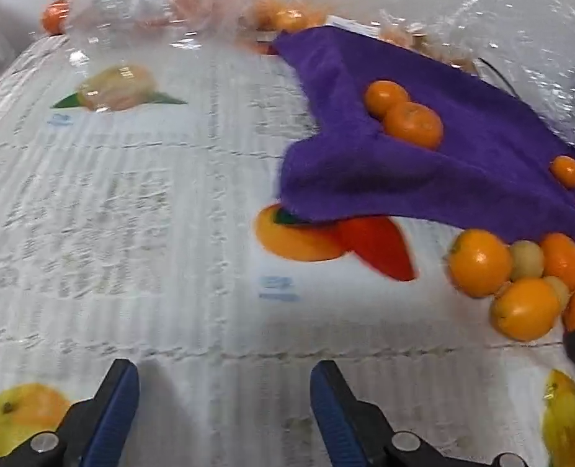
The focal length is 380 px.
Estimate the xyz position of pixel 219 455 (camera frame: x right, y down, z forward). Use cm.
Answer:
(-1.9, 6.9, 10.3)

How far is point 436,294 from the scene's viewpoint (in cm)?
17.4

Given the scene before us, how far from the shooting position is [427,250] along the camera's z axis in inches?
7.67

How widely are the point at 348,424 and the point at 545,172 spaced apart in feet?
1.15

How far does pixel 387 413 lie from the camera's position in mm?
127

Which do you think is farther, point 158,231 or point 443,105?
point 443,105

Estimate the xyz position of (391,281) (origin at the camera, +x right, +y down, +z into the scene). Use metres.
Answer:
(0.049, 0.021, 0.171)

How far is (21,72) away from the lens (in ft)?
0.78

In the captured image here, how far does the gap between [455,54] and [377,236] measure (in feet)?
1.07

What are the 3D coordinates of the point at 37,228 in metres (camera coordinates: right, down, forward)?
(-0.109, -0.004, 0.143)

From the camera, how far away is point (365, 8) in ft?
1.25

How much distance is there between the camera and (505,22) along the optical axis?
0.36m

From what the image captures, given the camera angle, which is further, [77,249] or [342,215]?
[342,215]

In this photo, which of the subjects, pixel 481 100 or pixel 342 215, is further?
pixel 481 100

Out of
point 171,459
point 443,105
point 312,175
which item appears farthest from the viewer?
point 443,105

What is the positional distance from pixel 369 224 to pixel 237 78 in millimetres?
162

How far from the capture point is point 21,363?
103 mm

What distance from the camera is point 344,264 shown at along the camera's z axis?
17.0 cm

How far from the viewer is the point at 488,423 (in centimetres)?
13.2

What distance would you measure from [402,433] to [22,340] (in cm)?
12.7

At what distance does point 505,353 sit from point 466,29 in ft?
1.27

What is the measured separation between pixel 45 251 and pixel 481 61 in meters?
0.47

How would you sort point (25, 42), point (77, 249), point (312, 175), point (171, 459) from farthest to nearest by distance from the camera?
point (25, 42), point (312, 175), point (77, 249), point (171, 459)
